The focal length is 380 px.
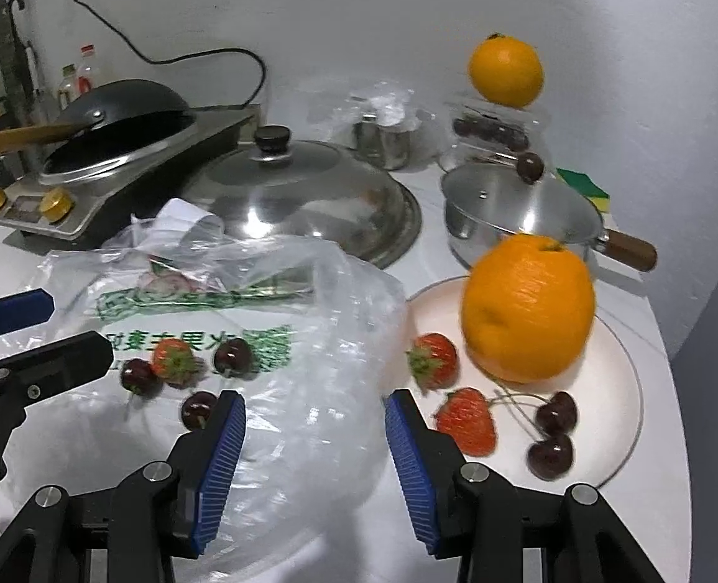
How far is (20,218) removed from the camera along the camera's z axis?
342 millimetres

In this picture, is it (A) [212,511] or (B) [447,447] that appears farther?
(B) [447,447]

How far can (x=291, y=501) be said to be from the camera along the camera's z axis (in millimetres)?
179

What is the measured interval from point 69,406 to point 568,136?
0.708 m

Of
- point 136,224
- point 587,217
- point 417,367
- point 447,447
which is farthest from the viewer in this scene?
point 587,217

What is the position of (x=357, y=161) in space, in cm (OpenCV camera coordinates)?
(0.0, -14.5, 41.1)

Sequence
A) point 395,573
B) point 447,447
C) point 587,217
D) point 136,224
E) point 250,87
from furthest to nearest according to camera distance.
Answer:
point 250,87 → point 587,217 → point 136,224 → point 395,573 → point 447,447

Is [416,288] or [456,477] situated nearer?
[456,477]

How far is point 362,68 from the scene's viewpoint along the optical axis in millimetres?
553

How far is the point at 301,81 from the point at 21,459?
664 mm

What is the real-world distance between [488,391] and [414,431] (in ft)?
0.527

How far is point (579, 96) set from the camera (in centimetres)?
46.3

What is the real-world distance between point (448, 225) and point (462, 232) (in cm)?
2.4

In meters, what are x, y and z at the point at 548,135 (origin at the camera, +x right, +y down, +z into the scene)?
(0.307, -0.246, 0.520)

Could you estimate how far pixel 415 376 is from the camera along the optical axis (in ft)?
0.770

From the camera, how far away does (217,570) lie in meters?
0.150

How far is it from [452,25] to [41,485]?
710 millimetres

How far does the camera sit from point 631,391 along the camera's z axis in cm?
20.6

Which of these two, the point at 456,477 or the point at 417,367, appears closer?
the point at 456,477

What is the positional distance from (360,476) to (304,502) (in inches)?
1.40

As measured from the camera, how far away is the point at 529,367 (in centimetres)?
20.7

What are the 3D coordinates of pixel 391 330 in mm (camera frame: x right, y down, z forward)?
(20, 23, 224)

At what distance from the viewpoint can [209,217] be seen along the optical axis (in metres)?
0.303
